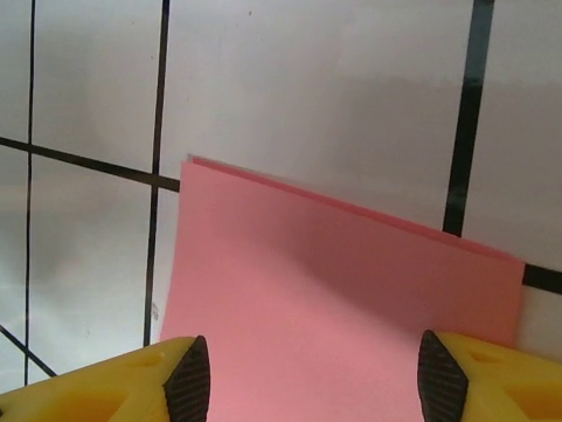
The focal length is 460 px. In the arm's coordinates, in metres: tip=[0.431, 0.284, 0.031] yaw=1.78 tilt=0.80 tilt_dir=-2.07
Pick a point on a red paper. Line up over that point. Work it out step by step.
Red paper: at (311, 291)
Where the gripper would land: (354, 340)
Error right in the image ≈ -0.011 m
Error up in the image ≈ 0.010 m
Image right, in the arm's axes = (cos(yaw), sin(yaw)) = (cos(1.78), sin(1.78)) = (-0.208, 0.978)
Image up, in the arm's axes = (-sin(yaw), cos(yaw)) = (-0.978, -0.208)
Move = error right · image right + error up · image up = -0.011 · (-0.208, 0.978) + 0.010 · (-0.978, -0.208) = (-0.007, -0.013) m
Target = tip + move = (0.431, 0.284) + (-0.007, -0.013) = (0.424, 0.271) m
Distance to move = √((-0.007)² + (-0.013)²) = 0.015 m
Already lined up (within 0.02 m)? 0.015 < 0.02, so yes
